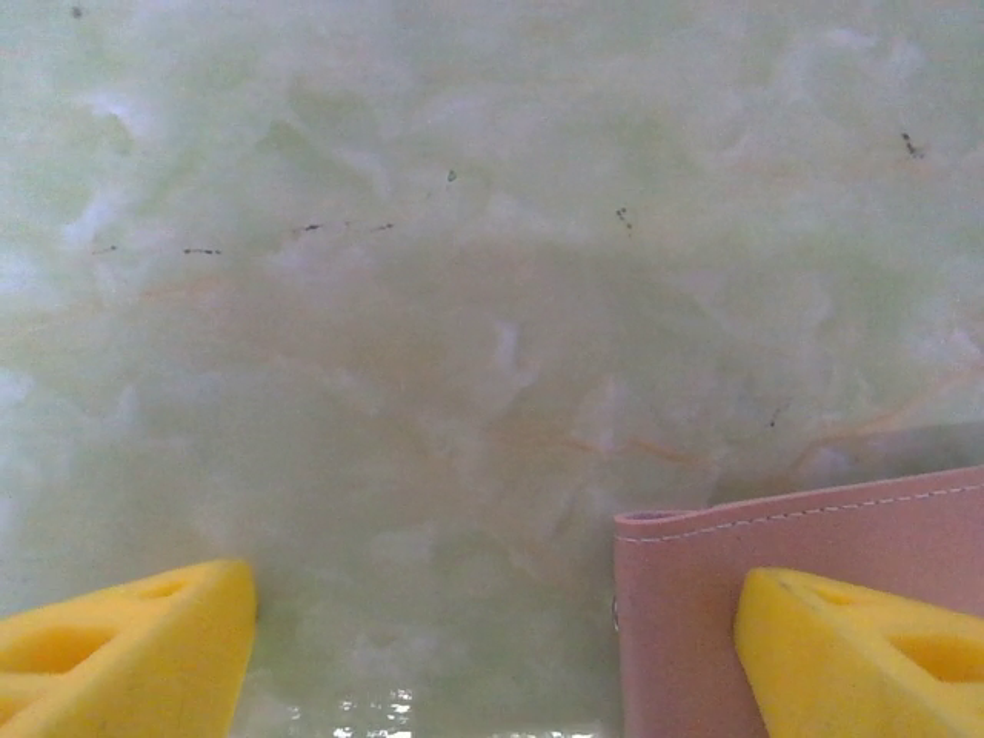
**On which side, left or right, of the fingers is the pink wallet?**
Right

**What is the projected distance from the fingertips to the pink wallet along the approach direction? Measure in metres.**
About 0.007m

